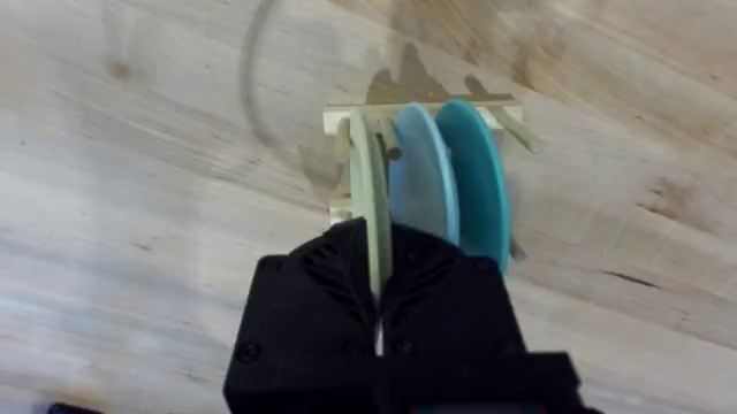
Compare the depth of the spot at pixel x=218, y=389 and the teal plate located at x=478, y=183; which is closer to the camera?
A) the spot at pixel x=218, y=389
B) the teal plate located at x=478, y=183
B)

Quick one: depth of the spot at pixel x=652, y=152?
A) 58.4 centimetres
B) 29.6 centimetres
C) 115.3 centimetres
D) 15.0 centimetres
B)

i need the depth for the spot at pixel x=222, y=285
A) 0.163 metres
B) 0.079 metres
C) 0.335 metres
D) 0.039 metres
C)

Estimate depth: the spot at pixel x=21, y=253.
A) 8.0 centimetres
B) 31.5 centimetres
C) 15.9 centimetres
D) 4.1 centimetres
B)

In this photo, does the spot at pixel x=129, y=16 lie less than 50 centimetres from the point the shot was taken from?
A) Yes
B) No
A)

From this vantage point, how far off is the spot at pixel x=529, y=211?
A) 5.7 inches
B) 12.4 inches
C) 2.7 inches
B)

